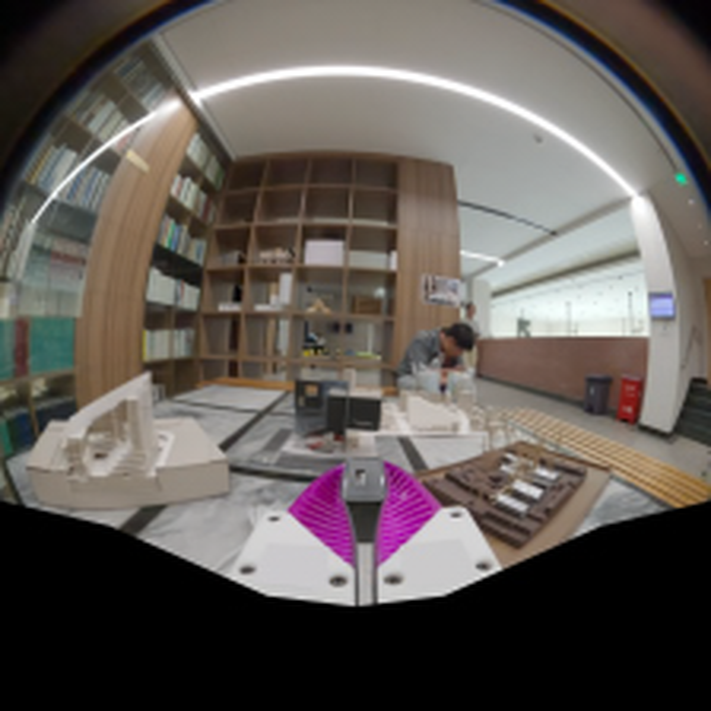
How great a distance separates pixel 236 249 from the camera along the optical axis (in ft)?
11.364

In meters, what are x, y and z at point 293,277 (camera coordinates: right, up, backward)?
(-0.679, 0.838, -2.895)

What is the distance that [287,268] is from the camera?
2.909 metres

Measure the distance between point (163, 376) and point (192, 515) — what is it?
7.855 feet

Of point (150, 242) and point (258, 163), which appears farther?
point (258, 163)

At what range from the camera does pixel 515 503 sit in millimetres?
431

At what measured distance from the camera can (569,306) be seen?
5.363 meters

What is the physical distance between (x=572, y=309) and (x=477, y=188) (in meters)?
4.311

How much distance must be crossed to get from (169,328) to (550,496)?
2989mm

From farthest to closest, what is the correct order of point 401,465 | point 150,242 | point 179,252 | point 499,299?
1. point 499,299
2. point 179,252
3. point 150,242
4. point 401,465

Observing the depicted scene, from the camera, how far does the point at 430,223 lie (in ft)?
9.604

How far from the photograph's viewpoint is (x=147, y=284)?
5.872ft

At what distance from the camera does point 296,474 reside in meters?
0.657

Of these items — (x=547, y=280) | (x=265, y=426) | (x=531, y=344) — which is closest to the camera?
(x=265, y=426)

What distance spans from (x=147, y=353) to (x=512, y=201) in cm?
508.3

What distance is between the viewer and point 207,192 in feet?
9.008

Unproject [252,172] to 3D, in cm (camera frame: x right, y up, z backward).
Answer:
(-145.9, 255.7, -308.1)

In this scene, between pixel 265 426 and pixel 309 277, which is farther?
pixel 309 277

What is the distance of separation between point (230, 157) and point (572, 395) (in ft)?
22.552

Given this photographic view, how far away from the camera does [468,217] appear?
4.251 meters

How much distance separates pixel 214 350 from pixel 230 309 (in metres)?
0.722

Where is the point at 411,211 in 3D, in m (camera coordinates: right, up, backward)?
(0.645, 1.687, -2.912)

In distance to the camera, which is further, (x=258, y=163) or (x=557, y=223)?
(x=557, y=223)
